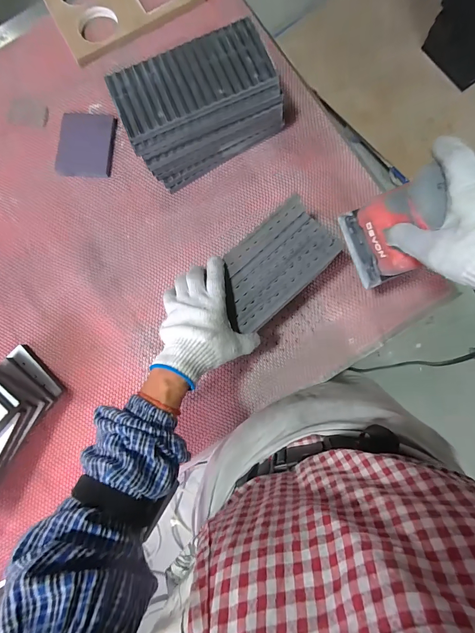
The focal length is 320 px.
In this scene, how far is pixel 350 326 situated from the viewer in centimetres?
54.2

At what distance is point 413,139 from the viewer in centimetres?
119.7

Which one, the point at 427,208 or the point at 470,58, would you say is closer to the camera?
the point at 427,208

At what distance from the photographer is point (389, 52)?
118.9cm

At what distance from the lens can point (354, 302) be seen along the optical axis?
0.55m

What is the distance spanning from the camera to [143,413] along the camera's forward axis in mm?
331

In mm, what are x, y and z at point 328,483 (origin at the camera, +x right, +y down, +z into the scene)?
(67, 124, 235)

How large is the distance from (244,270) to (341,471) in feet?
0.93

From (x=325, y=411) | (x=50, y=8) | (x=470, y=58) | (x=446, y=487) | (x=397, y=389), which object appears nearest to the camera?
(x=446, y=487)

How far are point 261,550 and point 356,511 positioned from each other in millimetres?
66

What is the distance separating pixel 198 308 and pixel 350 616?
1.005 ft

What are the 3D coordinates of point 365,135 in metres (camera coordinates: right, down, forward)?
(0.484, -0.683, 1.196)

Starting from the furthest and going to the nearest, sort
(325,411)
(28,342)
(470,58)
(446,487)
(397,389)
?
(397,389) > (470,58) > (28,342) > (325,411) > (446,487)

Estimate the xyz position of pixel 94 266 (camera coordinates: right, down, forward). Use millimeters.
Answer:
(-268, -93, 591)

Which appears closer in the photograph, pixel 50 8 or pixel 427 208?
pixel 427 208

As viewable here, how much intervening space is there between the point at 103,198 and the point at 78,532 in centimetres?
53.1

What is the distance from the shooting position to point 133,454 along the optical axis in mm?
311

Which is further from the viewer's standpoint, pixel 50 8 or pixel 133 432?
pixel 50 8

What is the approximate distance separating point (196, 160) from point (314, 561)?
0.57 meters

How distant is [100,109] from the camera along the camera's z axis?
0.62m

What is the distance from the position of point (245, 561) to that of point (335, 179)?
57.9cm

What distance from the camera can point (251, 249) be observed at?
0.45m

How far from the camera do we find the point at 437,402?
1396 millimetres
